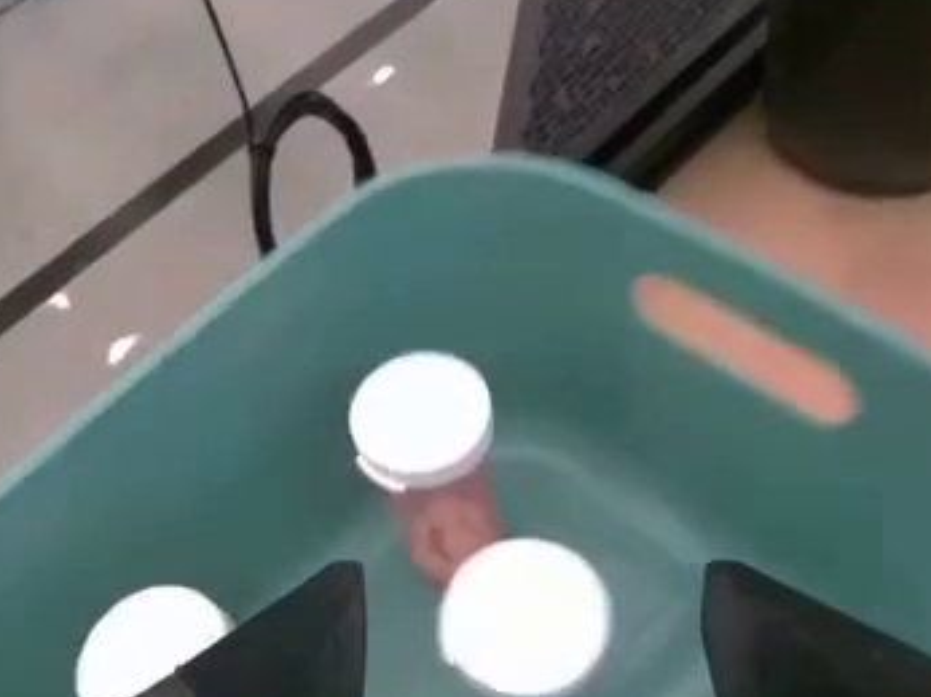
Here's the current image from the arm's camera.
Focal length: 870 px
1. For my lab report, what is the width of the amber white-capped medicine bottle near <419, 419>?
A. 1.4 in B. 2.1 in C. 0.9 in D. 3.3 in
C.
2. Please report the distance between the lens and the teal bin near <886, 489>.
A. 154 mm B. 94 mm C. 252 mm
A.
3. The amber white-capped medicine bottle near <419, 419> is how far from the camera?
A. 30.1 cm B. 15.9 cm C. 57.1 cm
B.
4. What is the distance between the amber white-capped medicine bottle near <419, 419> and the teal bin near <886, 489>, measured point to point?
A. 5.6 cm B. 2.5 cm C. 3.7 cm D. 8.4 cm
D.
